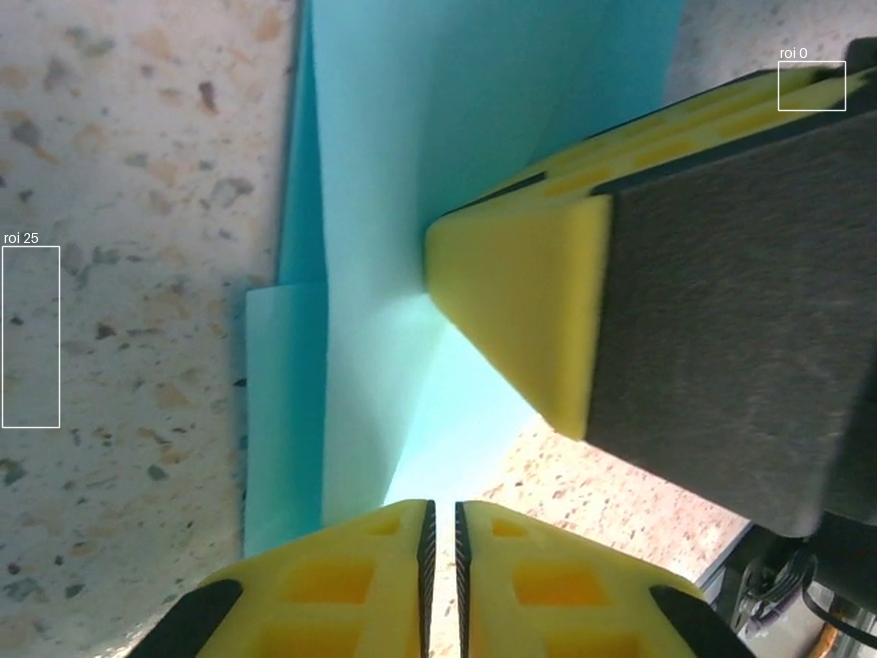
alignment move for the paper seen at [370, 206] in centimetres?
Correction is 1.3 centimeters to the left and 5.1 centimeters up.
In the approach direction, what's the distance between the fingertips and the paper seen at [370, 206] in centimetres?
Something like 1.9 centimeters.
